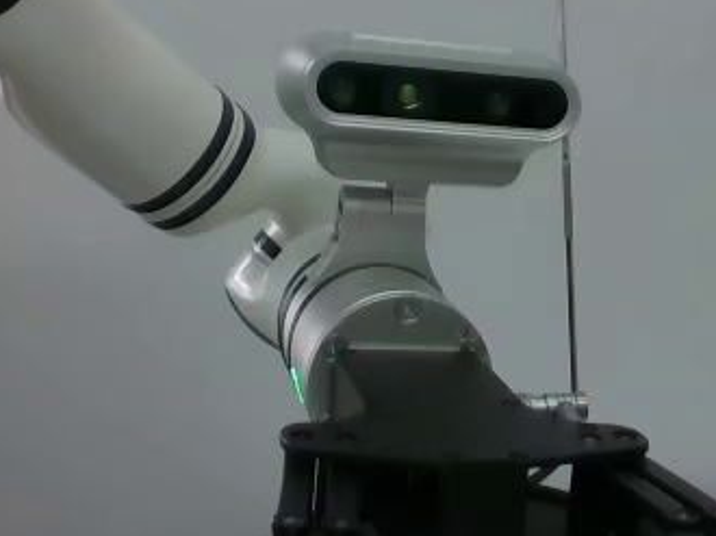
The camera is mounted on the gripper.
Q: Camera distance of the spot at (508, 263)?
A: 86.1 centimetres
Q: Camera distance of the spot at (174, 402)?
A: 88.7 centimetres
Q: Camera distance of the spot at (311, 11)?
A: 85.5 centimetres
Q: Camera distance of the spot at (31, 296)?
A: 88.8 centimetres
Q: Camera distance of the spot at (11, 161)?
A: 88.0 centimetres
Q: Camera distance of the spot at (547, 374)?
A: 86.6 centimetres
